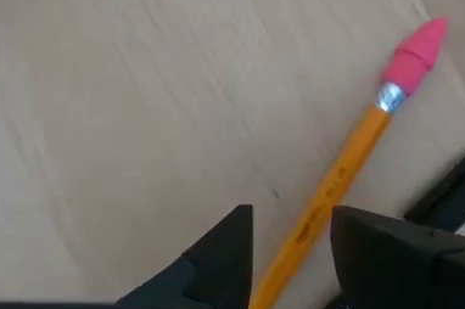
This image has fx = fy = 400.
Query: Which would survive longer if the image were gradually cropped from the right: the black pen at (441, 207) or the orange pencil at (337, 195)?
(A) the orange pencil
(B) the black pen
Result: A
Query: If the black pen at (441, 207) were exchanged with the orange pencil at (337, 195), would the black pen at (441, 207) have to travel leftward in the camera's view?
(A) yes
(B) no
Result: A
